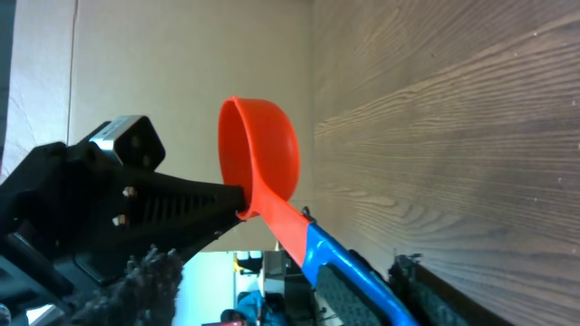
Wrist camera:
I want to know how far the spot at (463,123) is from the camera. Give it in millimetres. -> 304 mm
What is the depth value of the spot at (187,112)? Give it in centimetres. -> 85.8 cm
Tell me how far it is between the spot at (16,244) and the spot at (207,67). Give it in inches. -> 32.6 in
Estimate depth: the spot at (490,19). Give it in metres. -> 0.272 m
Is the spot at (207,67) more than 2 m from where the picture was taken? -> no
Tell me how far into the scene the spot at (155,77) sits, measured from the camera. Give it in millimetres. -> 852 mm
